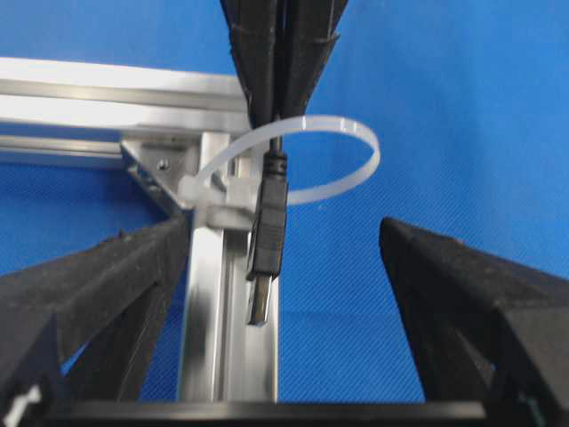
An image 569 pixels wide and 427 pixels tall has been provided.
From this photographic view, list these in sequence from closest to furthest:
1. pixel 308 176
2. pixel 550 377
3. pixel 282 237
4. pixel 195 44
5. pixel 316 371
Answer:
pixel 550 377, pixel 282 237, pixel 316 371, pixel 308 176, pixel 195 44

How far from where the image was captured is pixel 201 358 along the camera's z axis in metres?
0.170

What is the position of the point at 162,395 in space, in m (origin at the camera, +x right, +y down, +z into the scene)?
(-0.038, 0.062, 0.189)

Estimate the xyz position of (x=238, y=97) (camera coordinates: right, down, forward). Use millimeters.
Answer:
(-14, -44, 220)

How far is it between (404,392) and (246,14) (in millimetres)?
136

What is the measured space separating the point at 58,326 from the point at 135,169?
0.142 meters

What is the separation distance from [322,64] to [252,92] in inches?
0.85

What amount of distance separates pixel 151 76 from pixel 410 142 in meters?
0.117

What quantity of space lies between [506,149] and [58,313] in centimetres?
23.1

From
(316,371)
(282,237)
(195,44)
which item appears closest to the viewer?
(282,237)

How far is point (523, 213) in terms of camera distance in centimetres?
24.4

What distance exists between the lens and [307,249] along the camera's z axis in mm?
222

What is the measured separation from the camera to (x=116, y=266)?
10.3cm

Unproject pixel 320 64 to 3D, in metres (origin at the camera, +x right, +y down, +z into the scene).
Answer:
(0.013, -0.041, 0.161)

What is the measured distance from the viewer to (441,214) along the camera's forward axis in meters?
0.238

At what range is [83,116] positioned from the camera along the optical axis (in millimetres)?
206

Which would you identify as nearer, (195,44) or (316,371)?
(316,371)

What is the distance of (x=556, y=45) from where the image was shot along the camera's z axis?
0.995 feet

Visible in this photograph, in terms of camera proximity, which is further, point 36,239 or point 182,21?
point 182,21

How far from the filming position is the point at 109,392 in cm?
11.1

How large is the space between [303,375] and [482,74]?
181 mm

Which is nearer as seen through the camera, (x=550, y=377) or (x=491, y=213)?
(x=550, y=377)

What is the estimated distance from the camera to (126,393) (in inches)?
4.56
